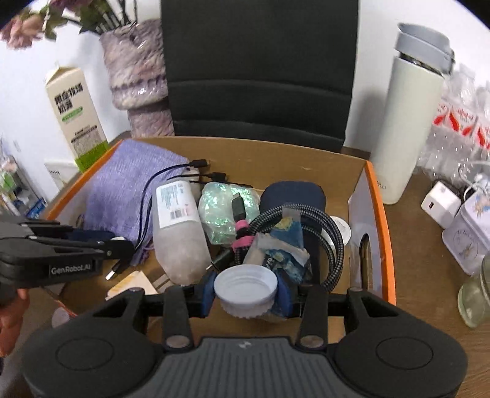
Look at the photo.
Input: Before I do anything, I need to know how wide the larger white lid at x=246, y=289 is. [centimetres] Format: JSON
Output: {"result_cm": 3.2}
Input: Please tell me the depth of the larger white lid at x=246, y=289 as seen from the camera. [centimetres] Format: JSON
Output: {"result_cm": 11.5}
